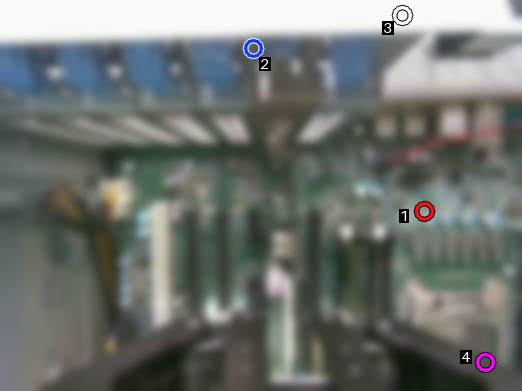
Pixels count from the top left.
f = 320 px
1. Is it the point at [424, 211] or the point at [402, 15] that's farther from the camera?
point at [424, 211]
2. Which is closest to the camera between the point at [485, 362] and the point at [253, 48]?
point at [485, 362]
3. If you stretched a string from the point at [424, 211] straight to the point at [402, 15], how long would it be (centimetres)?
17.7
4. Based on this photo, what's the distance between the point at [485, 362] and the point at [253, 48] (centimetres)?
11.1
